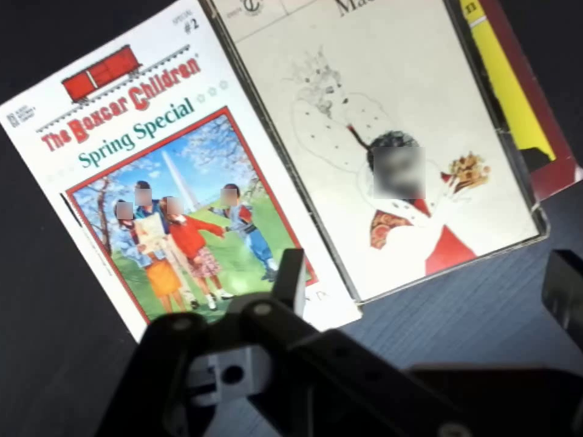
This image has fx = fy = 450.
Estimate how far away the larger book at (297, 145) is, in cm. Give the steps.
Actual size: about 25.0 cm
Edge pixels: (75, 243), (470, 70)
Size in the image = sqrt((470 - 75)^2 + (243 - 70)^2) = 431 px
Distance from the camera = focal length * actual size / size in the image = 450 * 25.0 / 431 = 26.1 cm
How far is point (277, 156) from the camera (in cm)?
25.0
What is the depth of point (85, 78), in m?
0.247
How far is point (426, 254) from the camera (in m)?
0.257
